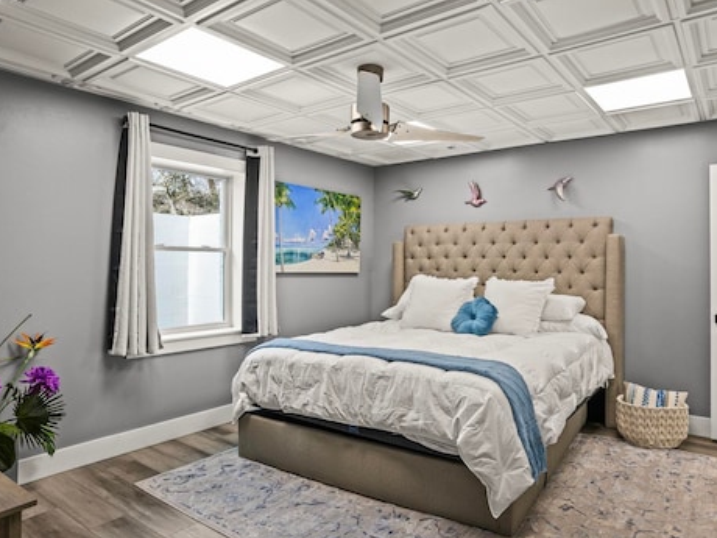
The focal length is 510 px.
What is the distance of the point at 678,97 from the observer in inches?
125

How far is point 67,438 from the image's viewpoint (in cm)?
347

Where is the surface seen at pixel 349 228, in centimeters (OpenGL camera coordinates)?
(-7, 43, -544)

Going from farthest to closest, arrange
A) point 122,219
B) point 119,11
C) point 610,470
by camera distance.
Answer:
point 122,219 > point 610,470 > point 119,11

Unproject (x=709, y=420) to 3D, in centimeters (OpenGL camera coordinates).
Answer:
(266, -115, -357)

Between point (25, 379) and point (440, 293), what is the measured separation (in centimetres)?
292

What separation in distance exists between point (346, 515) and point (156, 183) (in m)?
2.86

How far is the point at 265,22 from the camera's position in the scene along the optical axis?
2445 mm

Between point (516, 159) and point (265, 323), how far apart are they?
2.74 metres

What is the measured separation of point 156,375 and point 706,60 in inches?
162

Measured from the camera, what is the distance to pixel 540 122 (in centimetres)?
383

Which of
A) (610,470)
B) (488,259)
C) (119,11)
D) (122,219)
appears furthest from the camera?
(488,259)

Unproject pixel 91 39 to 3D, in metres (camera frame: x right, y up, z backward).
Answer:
(-1.35, 1.17, -2.74)

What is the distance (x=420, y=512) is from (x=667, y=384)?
246 cm

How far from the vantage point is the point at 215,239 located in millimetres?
4503

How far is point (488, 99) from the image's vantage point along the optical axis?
3.35m

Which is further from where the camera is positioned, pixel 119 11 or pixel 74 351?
pixel 74 351

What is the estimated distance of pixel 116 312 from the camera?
11.8 feet

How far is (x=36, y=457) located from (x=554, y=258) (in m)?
4.00

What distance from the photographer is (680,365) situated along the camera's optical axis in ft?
12.2

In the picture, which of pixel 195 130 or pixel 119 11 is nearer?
pixel 119 11

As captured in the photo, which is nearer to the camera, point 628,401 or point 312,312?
point 628,401

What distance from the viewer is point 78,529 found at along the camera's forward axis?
2661 millimetres
